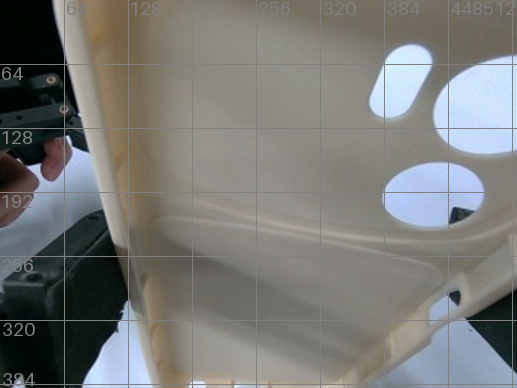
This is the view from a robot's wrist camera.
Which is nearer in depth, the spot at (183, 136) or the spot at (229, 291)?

The spot at (183, 136)

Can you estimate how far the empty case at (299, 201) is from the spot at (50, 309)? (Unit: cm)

4.9 centimeters

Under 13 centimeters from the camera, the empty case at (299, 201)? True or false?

True

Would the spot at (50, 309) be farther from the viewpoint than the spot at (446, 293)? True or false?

False

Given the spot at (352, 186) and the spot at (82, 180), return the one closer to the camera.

The spot at (352, 186)

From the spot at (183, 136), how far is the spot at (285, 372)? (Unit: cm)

11.5 centimeters

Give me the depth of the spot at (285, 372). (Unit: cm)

14.1 centimeters

